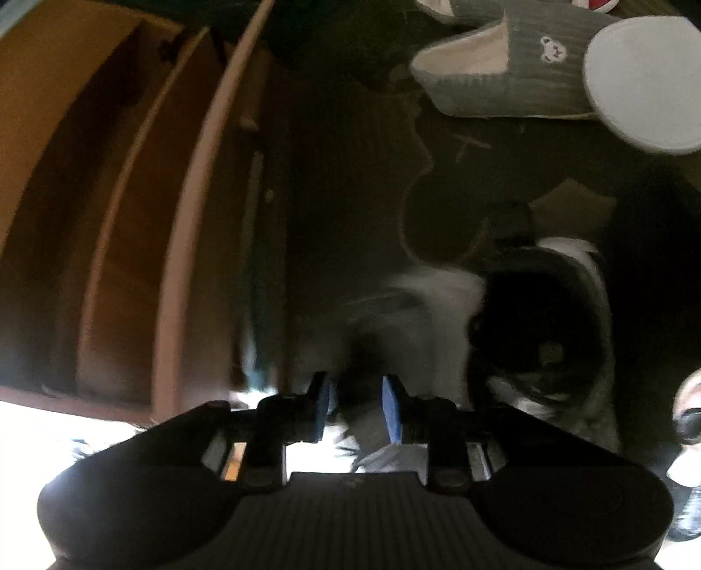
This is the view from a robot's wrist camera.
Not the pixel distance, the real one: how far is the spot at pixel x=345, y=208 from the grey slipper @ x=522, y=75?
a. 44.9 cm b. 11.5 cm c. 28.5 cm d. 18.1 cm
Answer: c
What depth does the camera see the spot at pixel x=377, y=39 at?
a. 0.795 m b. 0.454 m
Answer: b
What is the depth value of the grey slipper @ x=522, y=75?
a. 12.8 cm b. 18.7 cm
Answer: b
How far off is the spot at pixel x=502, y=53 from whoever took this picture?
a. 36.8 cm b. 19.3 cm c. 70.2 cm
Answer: b
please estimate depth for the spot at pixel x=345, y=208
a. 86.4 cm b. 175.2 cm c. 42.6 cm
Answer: c
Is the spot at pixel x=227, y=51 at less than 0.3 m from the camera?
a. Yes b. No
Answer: b
